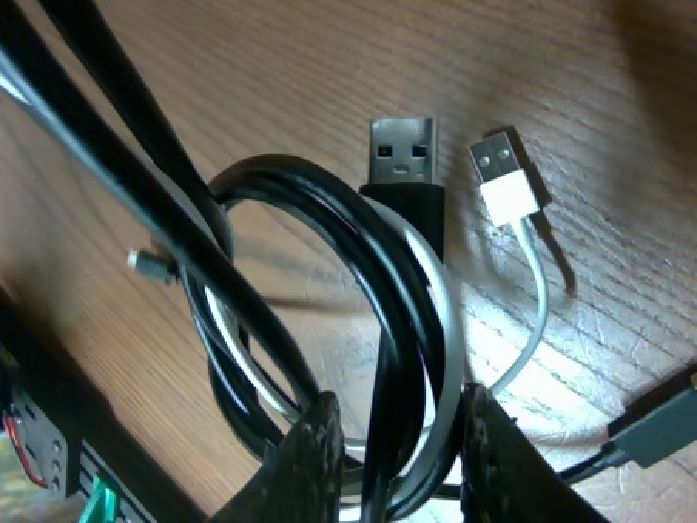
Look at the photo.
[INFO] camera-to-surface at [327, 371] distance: 0.213 m
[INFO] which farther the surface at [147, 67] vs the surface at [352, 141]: The surface at [147, 67]
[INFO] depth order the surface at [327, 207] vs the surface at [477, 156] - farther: The surface at [477, 156]
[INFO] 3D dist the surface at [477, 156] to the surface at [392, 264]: 0.070 m
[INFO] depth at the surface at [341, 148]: 0.181 m
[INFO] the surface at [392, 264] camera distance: 0.095 m
